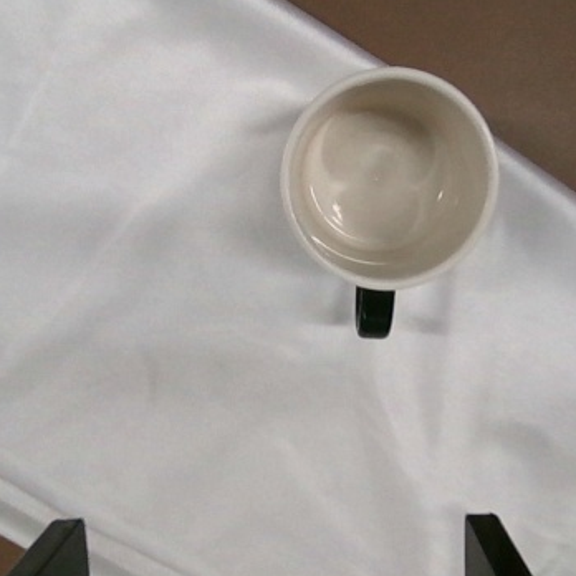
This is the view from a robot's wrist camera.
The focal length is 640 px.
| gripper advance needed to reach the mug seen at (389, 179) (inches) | 8 |
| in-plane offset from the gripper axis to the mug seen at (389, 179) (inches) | 2 right, 4 up |
